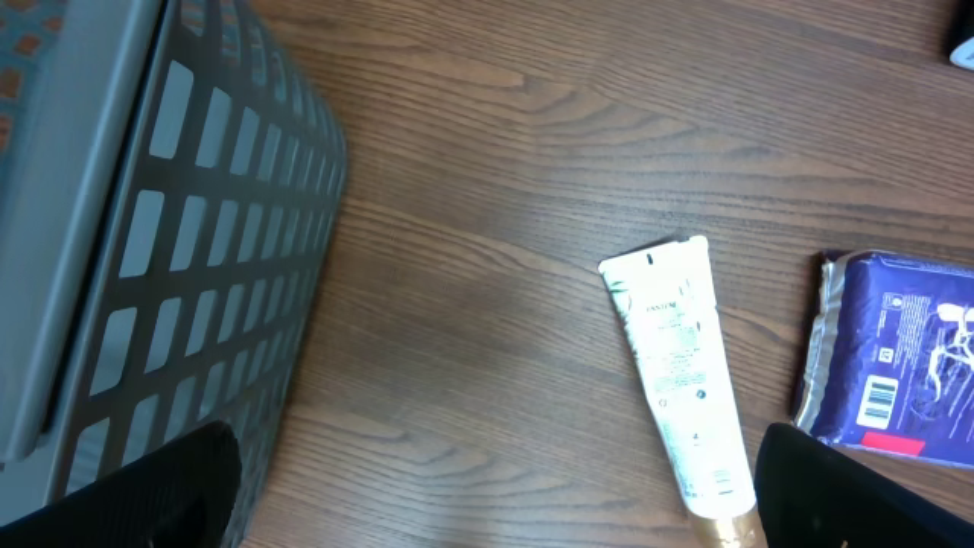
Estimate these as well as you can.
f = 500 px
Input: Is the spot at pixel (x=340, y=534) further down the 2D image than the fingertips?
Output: Yes.
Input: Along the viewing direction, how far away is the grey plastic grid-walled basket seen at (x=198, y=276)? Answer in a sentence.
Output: Its depth is about 0.180m.
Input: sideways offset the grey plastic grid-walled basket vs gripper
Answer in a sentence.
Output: That's 0.106m left.
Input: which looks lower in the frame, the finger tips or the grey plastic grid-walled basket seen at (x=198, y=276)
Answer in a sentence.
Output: In the frame, the finger tips appear lower than the grey plastic grid-walled basket seen at (x=198, y=276).
